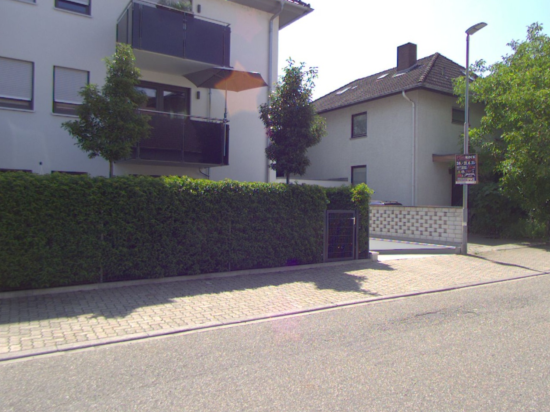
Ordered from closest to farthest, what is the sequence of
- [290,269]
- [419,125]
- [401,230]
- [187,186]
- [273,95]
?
1. [187,186]
2. [290,269]
3. [273,95]
4. [401,230]
5. [419,125]

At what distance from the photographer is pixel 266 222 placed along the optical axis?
952 centimetres

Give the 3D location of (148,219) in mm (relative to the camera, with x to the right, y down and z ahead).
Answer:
(-2371, 243, 8081)

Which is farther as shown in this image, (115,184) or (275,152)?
(275,152)

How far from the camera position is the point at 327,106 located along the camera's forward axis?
78.6ft

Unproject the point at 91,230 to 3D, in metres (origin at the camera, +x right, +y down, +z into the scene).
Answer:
(-3.21, 0.41, 7.58)

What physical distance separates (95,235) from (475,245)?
1140cm

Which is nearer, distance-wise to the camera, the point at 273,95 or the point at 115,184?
the point at 115,184

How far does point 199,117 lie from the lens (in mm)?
13964

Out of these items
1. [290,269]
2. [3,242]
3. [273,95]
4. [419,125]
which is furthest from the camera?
[419,125]

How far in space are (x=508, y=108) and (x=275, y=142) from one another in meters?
11.3

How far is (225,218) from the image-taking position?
8925 mm

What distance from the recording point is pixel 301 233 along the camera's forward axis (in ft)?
33.1

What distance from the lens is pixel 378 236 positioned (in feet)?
51.0

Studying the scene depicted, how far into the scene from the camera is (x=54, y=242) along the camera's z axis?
7199 mm

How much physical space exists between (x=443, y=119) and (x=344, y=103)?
5489 millimetres

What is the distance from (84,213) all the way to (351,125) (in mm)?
18178

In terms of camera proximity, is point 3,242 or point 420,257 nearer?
point 3,242

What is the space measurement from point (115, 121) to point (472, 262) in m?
9.04

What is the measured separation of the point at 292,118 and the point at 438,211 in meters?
6.27

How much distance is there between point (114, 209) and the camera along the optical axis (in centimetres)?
776

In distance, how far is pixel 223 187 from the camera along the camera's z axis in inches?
351

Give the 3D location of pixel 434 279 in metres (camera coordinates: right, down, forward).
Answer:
(3.25, 1.44, 8.76)
